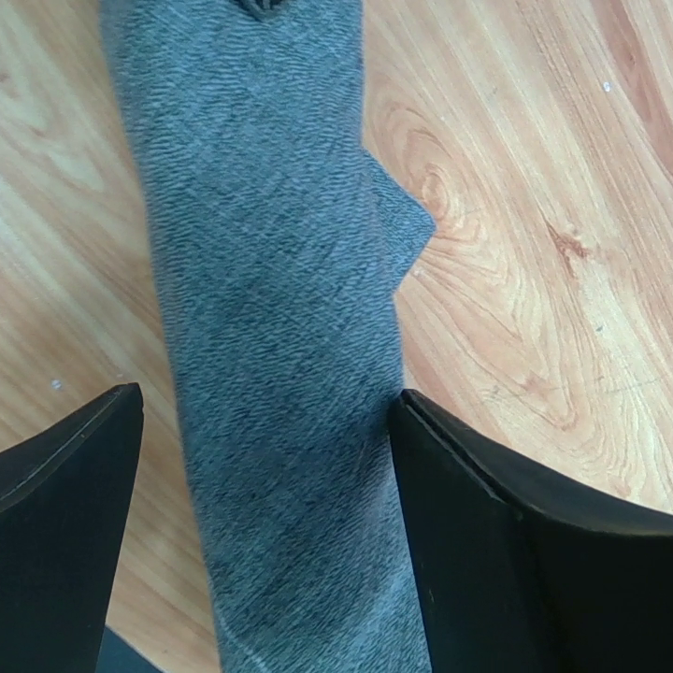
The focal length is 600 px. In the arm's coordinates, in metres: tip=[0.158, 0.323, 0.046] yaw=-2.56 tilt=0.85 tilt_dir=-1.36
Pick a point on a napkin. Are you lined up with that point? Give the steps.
Napkin: at (279, 322)
Where the gripper would land, going straight down: (264, 403)
Error right in the image ≈ -0.001 m
Error up in the image ≈ 0.021 m
Image right, in the arm's axes = (cos(yaw), sin(yaw)) = (cos(-2.56), sin(-2.56)) = (-0.836, -0.549)
Image up, in the arm's axes = (-sin(yaw), cos(yaw)) = (0.549, -0.836)
Move = error right × image right + error up × image up = -0.001 × (-0.836, -0.549) + 0.021 × (0.549, -0.836) = (0.012, -0.017) m
Goal = tip + move = (0.158, 0.323) + (0.012, -0.017) = (0.170, 0.306) m
Length of the move = √(0.012² + (-0.017)²) = 0.021 m
Lined up (within 0.02 m)? 0.021 ≥ 0.02, so no
